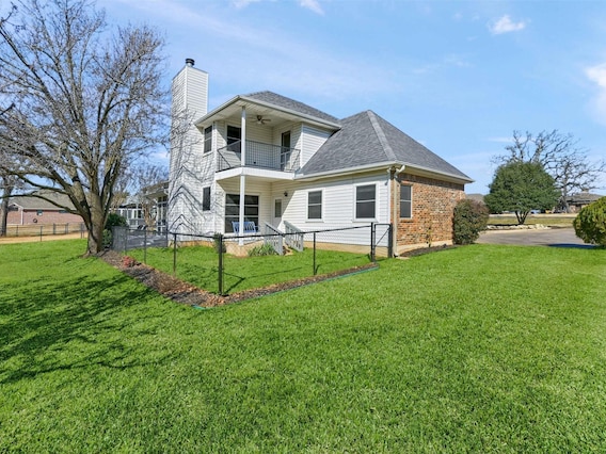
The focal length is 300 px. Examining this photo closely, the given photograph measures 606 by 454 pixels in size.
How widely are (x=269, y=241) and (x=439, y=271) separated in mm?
6972

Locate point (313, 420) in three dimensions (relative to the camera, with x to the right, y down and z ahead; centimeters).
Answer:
(7, 151, 237)

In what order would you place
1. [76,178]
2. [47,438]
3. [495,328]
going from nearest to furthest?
1. [47,438]
2. [495,328]
3. [76,178]

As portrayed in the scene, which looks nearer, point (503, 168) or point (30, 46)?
point (30, 46)

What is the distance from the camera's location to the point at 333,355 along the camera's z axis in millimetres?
3402

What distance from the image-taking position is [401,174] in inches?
429

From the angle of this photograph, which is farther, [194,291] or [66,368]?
[194,291]

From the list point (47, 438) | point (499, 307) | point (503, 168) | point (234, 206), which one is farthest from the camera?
point (503, 168)

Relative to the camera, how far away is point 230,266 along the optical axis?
9144 mm

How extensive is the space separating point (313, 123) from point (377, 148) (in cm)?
406

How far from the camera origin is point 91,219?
12.0 meters

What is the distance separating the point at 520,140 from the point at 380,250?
42.8 metres

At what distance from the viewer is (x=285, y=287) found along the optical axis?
21.4 ft

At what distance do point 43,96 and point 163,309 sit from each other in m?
8.81

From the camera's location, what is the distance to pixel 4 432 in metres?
2.18

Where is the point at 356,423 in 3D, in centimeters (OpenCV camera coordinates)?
(41, 150, 233)

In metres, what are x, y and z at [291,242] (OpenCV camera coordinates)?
(-0.51, 0.67, 13.12)

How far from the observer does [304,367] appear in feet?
10.3

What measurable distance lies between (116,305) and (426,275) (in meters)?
6.60

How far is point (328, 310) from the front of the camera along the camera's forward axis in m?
4.91

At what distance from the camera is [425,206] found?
11989mm

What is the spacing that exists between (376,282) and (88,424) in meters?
5.46

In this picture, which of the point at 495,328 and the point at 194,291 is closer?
the point at 495,328
